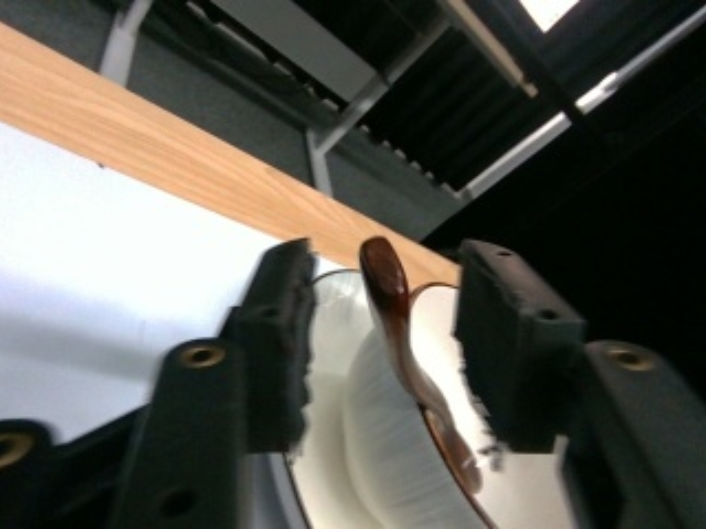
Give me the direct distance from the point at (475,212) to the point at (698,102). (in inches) Approximately 24.5 in
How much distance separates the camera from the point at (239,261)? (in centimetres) Approximately 23.7 cm
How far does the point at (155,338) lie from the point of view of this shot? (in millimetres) Approximately 177 mm
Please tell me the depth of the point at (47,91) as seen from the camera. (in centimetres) Approximately 23.7 cm
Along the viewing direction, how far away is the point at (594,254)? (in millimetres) Approximately 1329 mm
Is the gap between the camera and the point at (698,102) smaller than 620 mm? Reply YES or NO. NO
